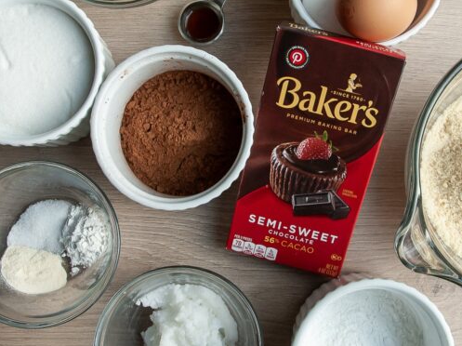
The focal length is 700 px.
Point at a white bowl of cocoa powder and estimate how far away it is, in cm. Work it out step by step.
Position in the image: (172, 127)
Edge pixels: (157, 207), (186, 47)
Apparent size = sqrt((186 - 157)^2 + (207 - 47)^2) = 163 px
Physical size: about 10.4 cm
Depth = focal length * physical size / apparent size = 700 * 10.4 / 163 = 44.7 cm
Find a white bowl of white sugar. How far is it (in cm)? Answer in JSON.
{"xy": [21, 67], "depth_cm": 43.8}
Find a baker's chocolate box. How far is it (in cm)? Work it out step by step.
Position in the image: (314, 147)
Edge pixels: (282, 263), (345, 36)
Apparent size = sqrt((345 - 282)^2 + (263 - 36)^2) = 236 px
Physical size: about 14.6 cm
Depth = focal length * physical size / apparent size = 700 * 14.6 / 236 = 43.3 cm
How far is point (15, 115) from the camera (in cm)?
43.6
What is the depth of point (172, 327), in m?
0.441
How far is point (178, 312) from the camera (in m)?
0.446
